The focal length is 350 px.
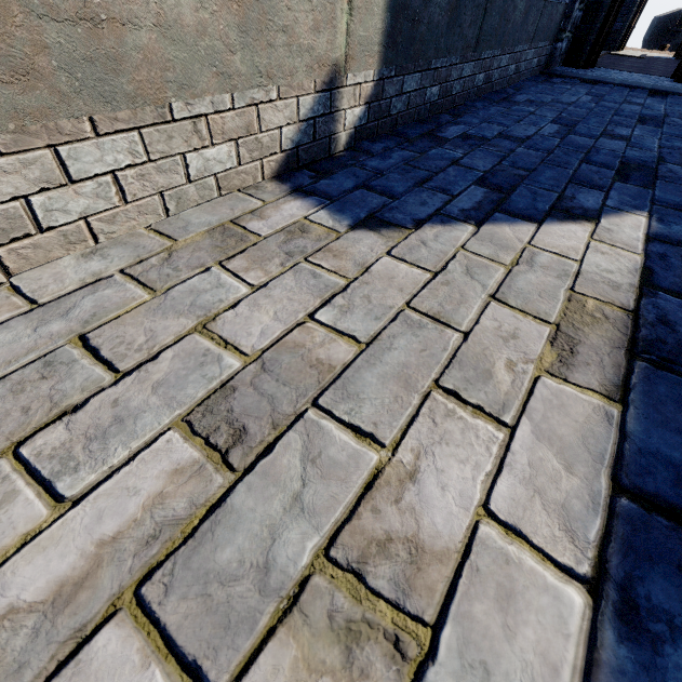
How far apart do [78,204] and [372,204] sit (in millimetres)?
1550

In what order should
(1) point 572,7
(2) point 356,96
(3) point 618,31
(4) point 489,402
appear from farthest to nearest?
(3) point 618,31 > (1) point 572,7 > (2) point 356,96 > (4) point 489,402

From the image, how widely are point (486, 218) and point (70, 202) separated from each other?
225 centimetres

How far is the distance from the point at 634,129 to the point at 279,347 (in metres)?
5.44

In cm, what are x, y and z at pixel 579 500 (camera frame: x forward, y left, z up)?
(96, -66, -44)

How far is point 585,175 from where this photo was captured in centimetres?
285

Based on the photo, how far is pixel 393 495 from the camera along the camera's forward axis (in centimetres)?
95

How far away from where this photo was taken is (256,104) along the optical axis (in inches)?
80.8

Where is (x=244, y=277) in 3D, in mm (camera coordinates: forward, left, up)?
(1602, 447, 297)

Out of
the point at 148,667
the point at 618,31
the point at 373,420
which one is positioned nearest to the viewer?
the point at 148,667

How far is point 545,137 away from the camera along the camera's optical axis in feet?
11.8

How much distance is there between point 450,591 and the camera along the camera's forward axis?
2.66 feet

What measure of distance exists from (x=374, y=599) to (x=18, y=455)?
3.34 ft

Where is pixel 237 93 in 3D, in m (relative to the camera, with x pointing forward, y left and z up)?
(1.92, 0.58, 1.38)

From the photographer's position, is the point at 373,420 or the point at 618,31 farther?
the point at 618,31

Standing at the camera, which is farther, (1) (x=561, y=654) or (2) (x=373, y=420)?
(2) (x=373, y=420)

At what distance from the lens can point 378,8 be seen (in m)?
2.50

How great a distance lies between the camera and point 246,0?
5.67 ft

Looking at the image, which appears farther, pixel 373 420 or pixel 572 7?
pixel 572 7

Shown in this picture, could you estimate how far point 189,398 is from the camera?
111cm

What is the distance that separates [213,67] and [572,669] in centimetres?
256

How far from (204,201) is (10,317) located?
45.4 inches

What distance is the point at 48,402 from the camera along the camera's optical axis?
105cm
